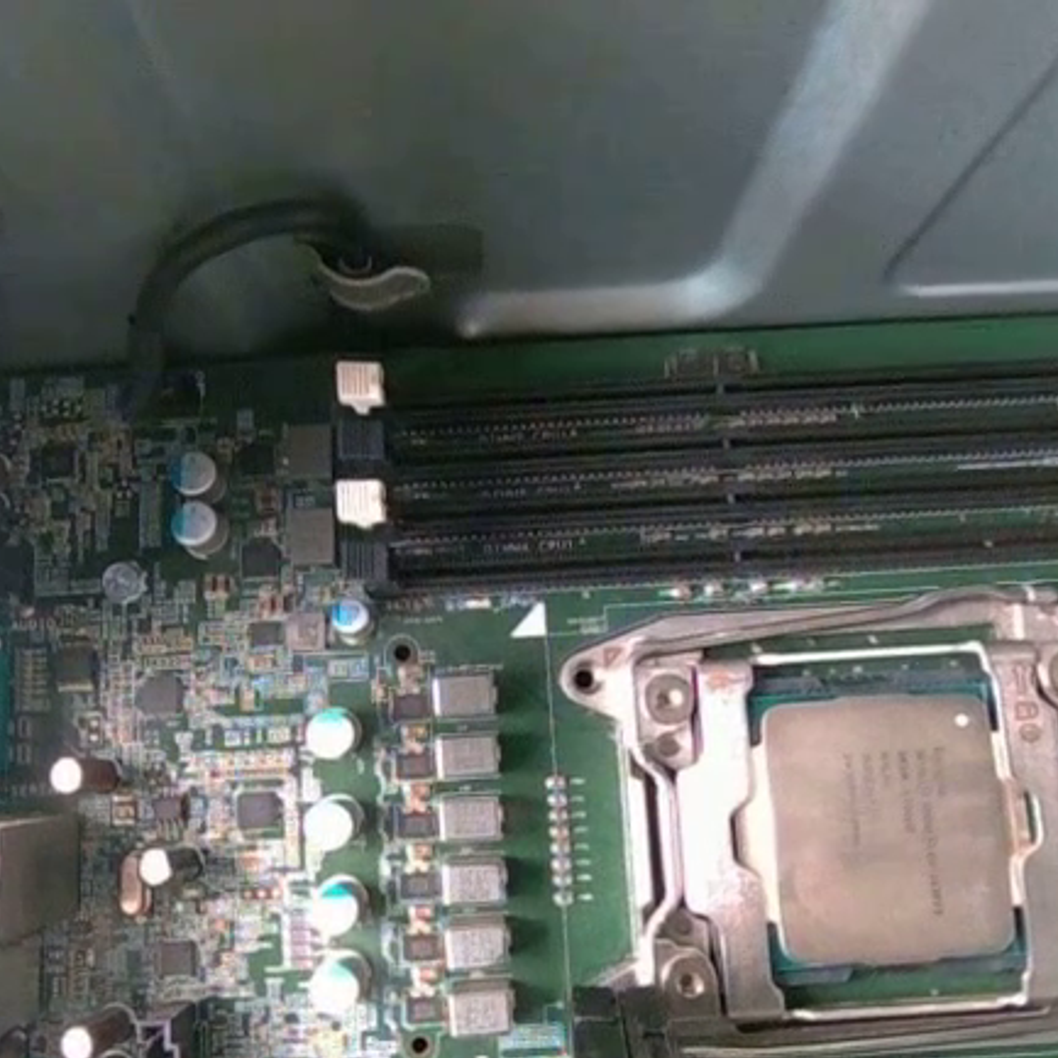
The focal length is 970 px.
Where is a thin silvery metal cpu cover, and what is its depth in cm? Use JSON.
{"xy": [685, 807], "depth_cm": 16.1}
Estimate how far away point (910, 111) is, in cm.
12.3
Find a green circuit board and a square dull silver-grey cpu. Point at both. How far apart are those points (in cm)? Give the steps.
Green circuit board: pixel (514, 707), depth ≈ 17.0 cm
Square dull silver-grey cpu: pixel (883, 827), depth ≈ 15.8 cm
Difference in the image plane ≈ 6.3 cm
Depth difference = 17.0 - 15.8 = 1.2 cm
Straight-line distance = sqrt(difference in the image plane^2 + depth difference^2) = sqrt(6.3^2 + 1.2^2) = 6.4 cm
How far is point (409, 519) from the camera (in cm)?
17.2
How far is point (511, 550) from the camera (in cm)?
17.3
